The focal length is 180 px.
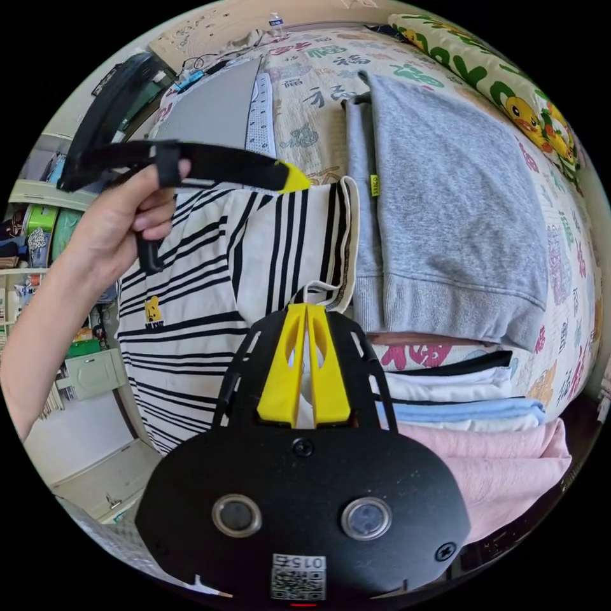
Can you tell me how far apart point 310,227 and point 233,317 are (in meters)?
0.28

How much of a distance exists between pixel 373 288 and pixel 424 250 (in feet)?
0.41

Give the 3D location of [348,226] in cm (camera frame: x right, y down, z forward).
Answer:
(8.2, -16.5, 31.5)

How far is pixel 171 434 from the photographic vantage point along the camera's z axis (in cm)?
55.6

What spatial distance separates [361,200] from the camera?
0.987ft

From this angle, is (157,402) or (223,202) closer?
(223,202)

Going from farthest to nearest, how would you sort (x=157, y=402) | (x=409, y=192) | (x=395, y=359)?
(x=157, y=402) > (x=395, y=359) > (x=409, y=192)

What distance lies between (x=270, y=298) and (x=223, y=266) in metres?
0.15

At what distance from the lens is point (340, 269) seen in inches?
13.66

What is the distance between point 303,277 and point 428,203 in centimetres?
29.6

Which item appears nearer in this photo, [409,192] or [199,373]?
[409,192]

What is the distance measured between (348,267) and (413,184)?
0.21 meters

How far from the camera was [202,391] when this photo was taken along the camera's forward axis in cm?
47.5

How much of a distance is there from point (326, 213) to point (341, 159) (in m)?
0.16

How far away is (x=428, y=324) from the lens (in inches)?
11.74

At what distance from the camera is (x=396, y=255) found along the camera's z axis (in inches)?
11.24

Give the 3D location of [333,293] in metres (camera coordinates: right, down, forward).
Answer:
(0.056, -0.040, 0.358)

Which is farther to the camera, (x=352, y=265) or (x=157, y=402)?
(x=157, y=402)

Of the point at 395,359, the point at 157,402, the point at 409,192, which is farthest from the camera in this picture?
the point at 157,402

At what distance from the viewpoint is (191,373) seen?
0.48 m

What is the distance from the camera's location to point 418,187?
25.1 cm

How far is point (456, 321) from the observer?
0.888 feet

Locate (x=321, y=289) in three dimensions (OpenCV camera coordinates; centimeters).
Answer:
(3.3, -4.8, 36.5)
